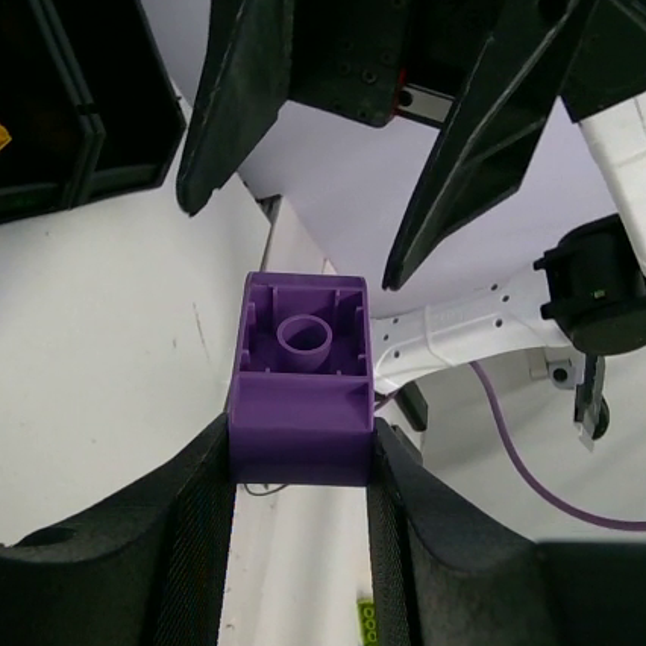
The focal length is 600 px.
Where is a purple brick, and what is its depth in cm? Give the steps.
Pixel: (302, 391)
Edges: (232, 376), (371, 381)
Size in the image = √((371 - 232)² + (381 - 376)²) = 139 px
Real size ≈ 3.1 cm
Depth = focal length × real size / size in the image = 600 × 3.1 / 139 = 13.4 cm
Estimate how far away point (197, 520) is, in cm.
9.9
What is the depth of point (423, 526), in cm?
8.0
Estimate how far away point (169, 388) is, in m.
0.546
